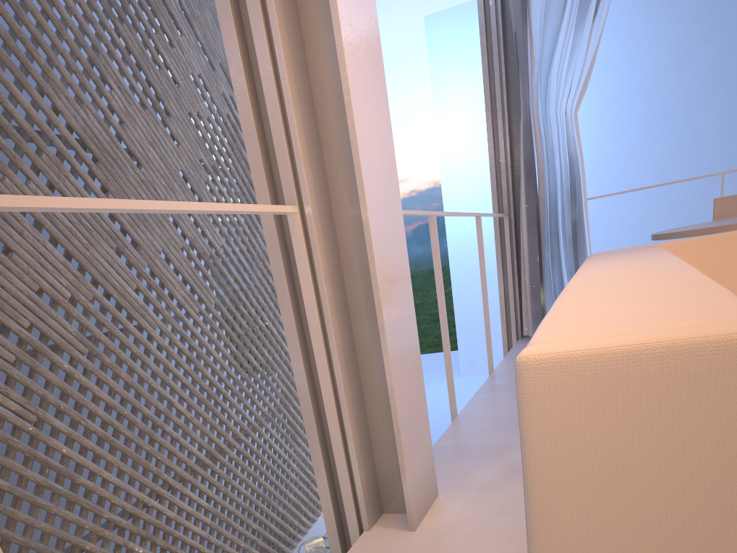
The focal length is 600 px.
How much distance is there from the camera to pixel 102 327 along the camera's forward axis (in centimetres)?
273

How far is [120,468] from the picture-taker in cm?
249

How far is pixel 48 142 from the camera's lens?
2.75 meters

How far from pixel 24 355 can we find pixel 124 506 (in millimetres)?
731

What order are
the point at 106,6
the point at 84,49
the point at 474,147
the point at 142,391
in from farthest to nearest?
the point at 474,147 → the point at 106,6 → the point at 84,49 → the point at 142,391

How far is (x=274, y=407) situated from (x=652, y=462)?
4.13m

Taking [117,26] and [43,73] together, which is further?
[117,26]

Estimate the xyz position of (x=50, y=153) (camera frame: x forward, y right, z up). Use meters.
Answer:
(2.65, -1.23, 0.44)

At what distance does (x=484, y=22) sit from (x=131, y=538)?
8.12 ft

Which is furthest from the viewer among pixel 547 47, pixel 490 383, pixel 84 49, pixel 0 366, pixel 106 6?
pixel 106 6

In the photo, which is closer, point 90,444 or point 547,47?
point 90,444

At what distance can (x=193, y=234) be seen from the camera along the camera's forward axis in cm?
357

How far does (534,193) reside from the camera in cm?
249

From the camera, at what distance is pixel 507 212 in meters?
2.63

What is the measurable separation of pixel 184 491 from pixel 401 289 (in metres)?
2.38

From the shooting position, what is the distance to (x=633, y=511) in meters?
0.28

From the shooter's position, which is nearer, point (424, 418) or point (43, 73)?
point (424, 418)

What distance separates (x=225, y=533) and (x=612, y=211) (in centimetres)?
683

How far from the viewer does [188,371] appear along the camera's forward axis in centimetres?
319

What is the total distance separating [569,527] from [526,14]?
2.41 metres

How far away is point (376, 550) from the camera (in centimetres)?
82

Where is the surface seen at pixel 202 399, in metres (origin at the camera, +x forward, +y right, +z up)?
(3.25, -0.90, -0.63)

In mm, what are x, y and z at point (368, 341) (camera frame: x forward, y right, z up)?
(950, 0, -94)
